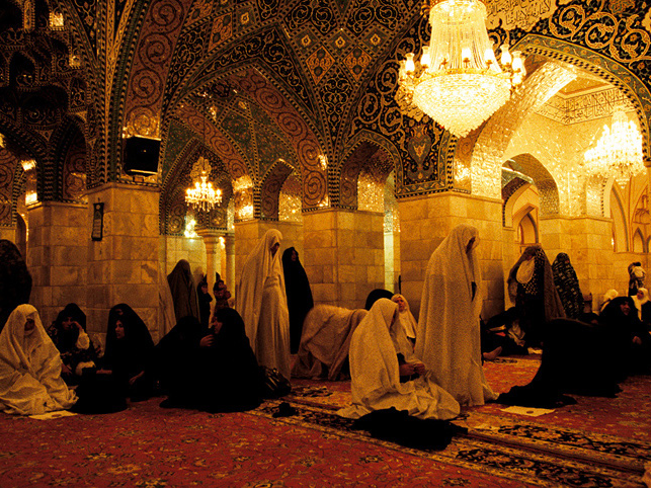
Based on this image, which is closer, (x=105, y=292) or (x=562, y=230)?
(x=105, y=292)

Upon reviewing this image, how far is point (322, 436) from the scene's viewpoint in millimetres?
3232

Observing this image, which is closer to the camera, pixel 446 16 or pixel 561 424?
pixel 561 424

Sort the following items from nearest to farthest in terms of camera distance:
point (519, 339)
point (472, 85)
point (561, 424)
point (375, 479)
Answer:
1. point (375, 479)
2. point (561, 424)
3. point (472, 85)
4. point (519, 339)

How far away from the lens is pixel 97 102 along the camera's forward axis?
6.43 meters

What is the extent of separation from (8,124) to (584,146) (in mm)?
9235

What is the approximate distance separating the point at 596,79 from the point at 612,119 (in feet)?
3.16

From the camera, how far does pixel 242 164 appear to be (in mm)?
9794

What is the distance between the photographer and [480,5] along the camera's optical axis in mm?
4893

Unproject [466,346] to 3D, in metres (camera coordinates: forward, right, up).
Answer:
(3.78, 0.94, -0.69)

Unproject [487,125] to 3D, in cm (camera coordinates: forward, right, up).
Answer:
(707, 203, 149)

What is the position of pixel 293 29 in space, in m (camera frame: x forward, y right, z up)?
(7.41, -0.43, 2.81)

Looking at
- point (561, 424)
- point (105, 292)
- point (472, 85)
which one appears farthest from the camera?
point (105, 292)

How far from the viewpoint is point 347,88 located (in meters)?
7.90

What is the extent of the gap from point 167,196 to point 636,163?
900 centimetres

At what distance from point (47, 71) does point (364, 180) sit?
4648 mm

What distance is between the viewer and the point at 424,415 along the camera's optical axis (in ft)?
10.9

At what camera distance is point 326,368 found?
17.8 ft

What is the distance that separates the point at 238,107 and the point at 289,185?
1.73m

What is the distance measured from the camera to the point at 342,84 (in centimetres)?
789

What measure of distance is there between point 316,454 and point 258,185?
7.23 metres

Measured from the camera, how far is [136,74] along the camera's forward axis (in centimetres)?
638

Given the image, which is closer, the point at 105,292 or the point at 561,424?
the point at 561,424
